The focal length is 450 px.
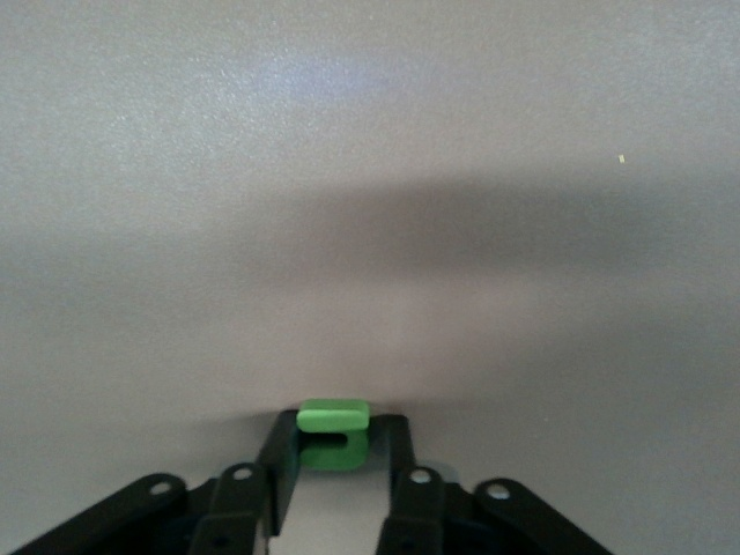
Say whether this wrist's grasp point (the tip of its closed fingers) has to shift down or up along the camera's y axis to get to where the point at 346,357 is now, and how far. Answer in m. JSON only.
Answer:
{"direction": "up", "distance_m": 0.033}

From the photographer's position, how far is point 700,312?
14.3 centimetres

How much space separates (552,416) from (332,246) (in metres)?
0.095

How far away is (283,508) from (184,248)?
87 mm

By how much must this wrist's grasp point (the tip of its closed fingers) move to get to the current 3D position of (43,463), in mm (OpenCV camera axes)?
(-111, 8, 0)

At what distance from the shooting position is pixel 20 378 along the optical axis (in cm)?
15.6

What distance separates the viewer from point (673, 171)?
0.133 meters

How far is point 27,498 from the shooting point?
0.168 meters

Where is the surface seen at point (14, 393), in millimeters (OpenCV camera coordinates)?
(-127, 41, 158)

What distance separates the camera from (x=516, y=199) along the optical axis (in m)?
0.137

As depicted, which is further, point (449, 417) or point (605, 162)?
point (449, 417)

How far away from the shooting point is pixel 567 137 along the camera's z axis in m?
0.132

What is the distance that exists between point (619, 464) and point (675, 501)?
1.04 inches

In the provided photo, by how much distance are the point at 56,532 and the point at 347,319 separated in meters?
0.089

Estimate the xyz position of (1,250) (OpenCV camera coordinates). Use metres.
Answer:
(-0.122, -0.010, 0.145)

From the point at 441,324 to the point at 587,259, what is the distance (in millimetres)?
50

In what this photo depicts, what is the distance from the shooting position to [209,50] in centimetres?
12.9

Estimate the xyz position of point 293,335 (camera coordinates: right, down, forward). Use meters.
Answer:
(-0.027, 0.019, 0.149)

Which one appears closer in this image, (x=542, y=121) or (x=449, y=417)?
(x=542, y=121)

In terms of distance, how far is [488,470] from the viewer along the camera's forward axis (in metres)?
0.159

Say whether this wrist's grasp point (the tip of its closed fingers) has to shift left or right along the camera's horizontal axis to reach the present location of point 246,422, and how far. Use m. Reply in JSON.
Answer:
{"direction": "left", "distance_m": 0.034}

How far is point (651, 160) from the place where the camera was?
13.3cm

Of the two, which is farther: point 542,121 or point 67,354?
point 67,354

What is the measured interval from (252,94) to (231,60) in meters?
0.011

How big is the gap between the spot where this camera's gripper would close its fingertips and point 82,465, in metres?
0.097
